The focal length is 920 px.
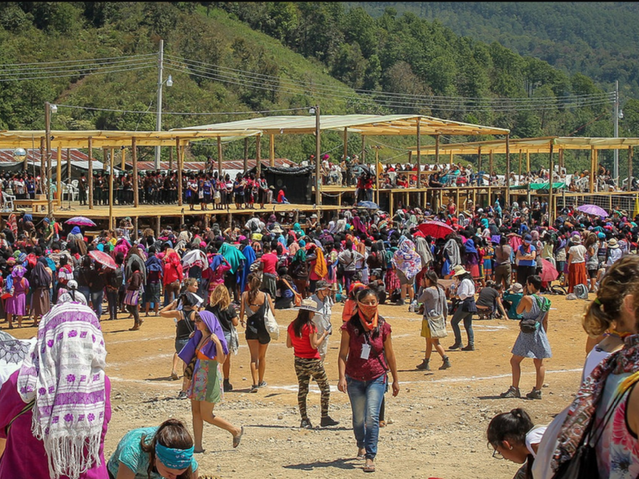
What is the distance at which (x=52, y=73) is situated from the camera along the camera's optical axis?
189 feet

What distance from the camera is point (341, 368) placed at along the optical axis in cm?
754

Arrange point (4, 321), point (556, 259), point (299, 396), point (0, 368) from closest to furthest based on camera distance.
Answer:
1. point (0, 368)
2. point (299, 396)
3. point (4, 321)
4. point (556, 259)

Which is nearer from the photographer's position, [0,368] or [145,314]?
[0,368]

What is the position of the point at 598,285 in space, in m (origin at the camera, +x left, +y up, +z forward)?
(-1.23, -0.20, 4.08)

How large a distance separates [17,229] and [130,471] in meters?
19.9

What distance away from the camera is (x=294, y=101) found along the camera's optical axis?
69294 mm

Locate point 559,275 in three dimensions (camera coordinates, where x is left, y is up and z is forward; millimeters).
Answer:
(-5510, -816, 21202)

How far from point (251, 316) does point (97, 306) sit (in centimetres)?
592

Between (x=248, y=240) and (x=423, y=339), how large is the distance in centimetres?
592

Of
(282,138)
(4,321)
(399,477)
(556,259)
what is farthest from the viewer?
(282,138)

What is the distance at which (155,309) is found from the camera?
1676 centimetres

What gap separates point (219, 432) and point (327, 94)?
68362 mm

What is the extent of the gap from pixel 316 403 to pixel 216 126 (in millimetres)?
23815

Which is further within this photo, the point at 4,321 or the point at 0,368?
the point at 4,321

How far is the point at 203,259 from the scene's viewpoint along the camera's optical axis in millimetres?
16957

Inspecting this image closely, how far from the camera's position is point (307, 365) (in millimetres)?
8937

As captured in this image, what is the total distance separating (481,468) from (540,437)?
364cm

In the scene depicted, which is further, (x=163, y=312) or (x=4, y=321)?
(x=4, y=321)

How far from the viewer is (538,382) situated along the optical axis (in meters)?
10.0

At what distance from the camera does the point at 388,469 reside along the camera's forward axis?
7.58 meters

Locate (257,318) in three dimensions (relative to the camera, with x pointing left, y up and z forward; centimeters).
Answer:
(72, -91, 1068)

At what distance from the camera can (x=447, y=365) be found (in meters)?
12.0
